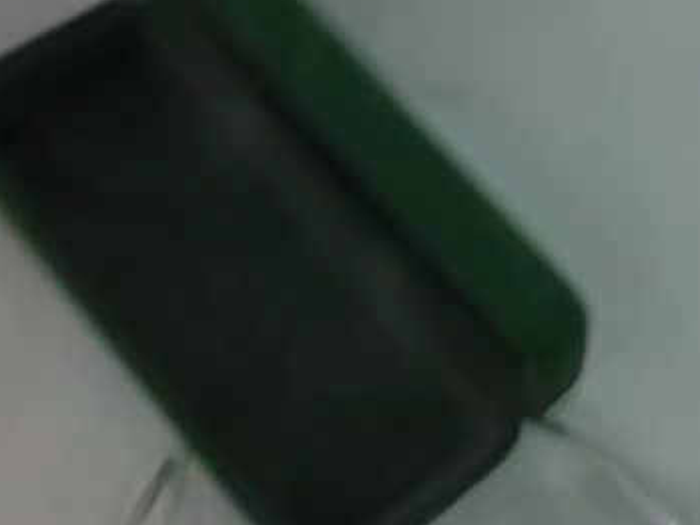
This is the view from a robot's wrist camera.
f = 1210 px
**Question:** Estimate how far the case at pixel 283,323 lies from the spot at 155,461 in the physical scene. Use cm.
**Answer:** 4.3 centimetres

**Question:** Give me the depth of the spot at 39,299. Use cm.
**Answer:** 29.6 centimetres

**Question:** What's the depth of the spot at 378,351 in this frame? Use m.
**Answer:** 0.285 metres

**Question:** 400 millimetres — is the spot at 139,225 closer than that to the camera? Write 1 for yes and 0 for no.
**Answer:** 1

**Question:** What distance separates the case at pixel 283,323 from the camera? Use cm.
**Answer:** 28.7 centimetres

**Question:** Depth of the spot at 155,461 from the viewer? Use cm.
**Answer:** 27.8 centimetres

